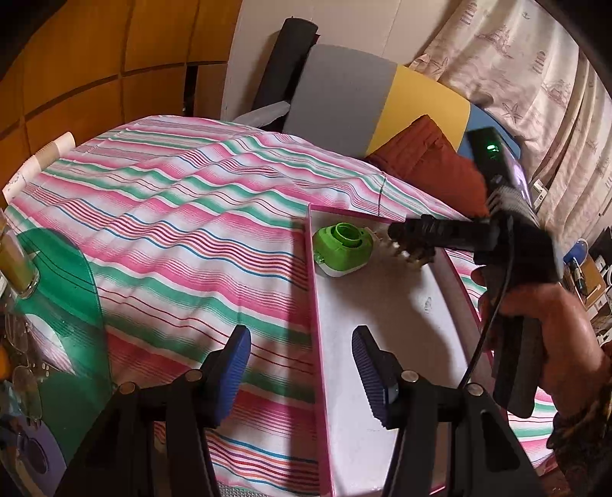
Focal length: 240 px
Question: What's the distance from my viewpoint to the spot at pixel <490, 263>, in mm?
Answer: ~110mm.

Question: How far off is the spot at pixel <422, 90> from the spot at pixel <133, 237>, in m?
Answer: ~1.085m.

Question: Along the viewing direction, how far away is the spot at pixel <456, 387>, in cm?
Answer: ~17.3cm.

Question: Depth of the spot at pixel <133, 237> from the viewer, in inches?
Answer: ~8.3in.

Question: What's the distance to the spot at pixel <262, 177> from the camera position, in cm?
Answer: ~33.0cm.

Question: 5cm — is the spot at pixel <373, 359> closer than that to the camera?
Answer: No.

